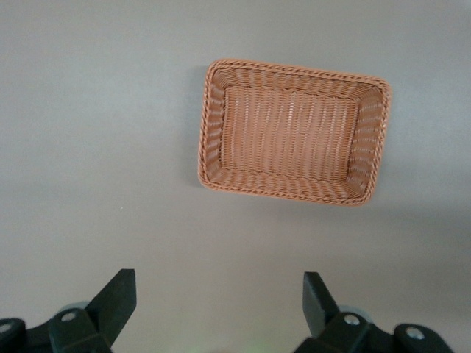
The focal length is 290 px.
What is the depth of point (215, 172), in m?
0.587
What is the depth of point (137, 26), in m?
0.567
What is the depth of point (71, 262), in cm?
66.4
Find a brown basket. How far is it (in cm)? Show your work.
Position in the image: (296, 132)
Endpoints: (201, 121), (383, 143)
Span in pixels = sqrt((383 - 201)^2 + (143 - 121)^2) = 183 px
Actual span: about 34.5 cm
Distance from the camera = focal length * actual span / span in pixels = 290 * 34.5 / 183 = 54.7 cm
